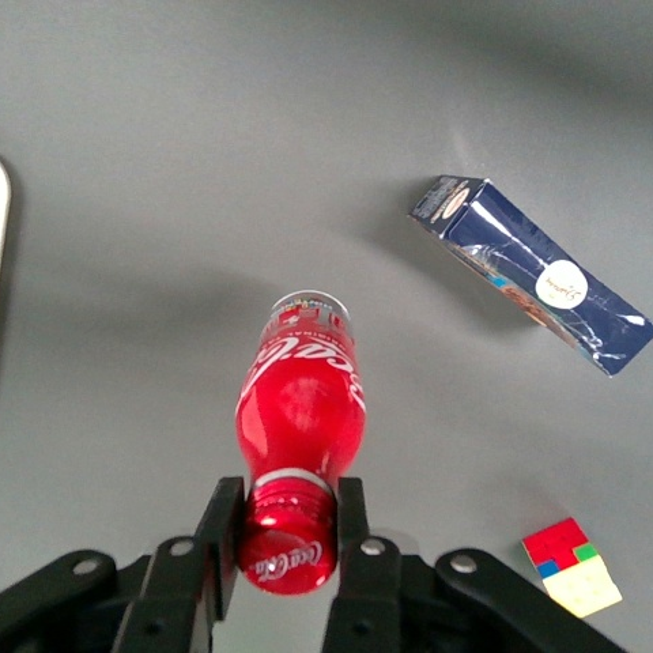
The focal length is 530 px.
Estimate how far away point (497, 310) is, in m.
0.457
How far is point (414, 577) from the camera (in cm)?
10.5
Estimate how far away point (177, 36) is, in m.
0.395
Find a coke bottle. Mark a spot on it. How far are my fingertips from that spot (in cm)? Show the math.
Where the fingertips would meet: pixel (283, 507), depth ~ 15.5 cm
Coke bottle: pixel (299, 415), depth ~ 17.8 cm
Forward = object depth - fingertip depth = 17.8 - 15.5 = 2.3 cm
Right of the fingertips ~ 0.4 cm
Down from the fingertips ~ -2.3 cm
Distance = sqrt(forward**2 + right**2 + down**2) = sqrt(2.3**2 + 0.4**2 + (-2.3)**2) = 3.3 cm
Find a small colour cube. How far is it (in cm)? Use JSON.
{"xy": [574, 574], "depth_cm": 47.0}
